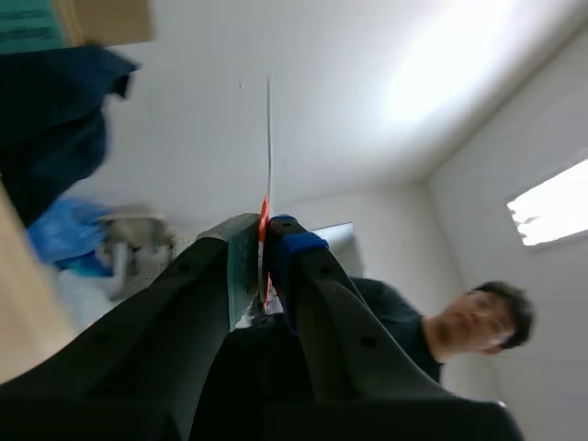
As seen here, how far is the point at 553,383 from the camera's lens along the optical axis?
1789 millimetres

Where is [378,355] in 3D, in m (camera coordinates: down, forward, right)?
(0.024, 0.063, 0.014)

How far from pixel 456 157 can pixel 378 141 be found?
63.4cm

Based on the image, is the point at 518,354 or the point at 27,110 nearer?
the point at 27,110

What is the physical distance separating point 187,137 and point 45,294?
1.119 meters

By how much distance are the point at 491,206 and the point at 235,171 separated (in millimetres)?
1410

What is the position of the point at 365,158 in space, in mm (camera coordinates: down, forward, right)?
(-337, 2014, 367)

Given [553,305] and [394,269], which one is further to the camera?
[394,269]

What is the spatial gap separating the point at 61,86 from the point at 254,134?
1154 millimetres

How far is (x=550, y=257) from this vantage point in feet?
5.436

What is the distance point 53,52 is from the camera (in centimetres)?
42.4

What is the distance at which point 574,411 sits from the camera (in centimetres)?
169.8

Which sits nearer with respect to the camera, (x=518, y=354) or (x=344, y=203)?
(x=518, y=354)

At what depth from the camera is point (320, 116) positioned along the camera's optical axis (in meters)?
1.532

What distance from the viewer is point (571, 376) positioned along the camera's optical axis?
1.672 metres

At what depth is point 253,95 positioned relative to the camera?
4.316ft

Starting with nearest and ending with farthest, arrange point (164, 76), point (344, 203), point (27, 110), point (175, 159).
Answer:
point (27, 110) → point (164, 76) → point (175, 159) → point (344, 203)

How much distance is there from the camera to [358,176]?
2.250 m

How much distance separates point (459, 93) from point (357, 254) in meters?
1.289

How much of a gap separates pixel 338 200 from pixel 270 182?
0.684 metres

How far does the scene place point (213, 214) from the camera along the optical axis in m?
2.358

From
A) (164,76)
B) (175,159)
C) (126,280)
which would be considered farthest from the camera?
(126,280)

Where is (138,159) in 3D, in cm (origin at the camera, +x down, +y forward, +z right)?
(-25.9, 156.1, -70.5)
